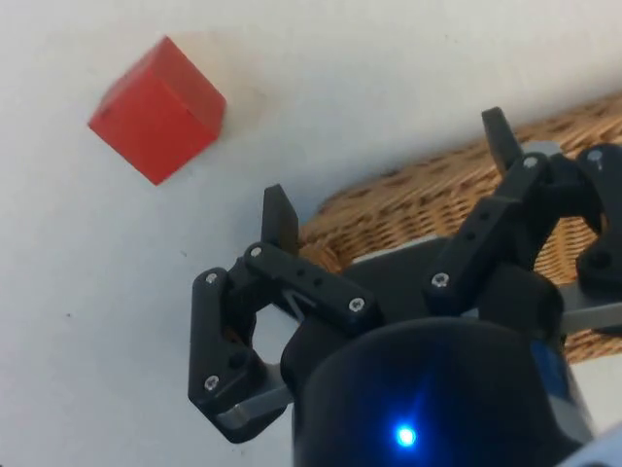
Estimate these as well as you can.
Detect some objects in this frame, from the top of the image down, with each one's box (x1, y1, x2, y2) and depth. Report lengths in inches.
- red cube: [88, 37, 225, 185]; 12.1 in
- brown wicker basket: [301, 93, 622, 362]; 12.8 in

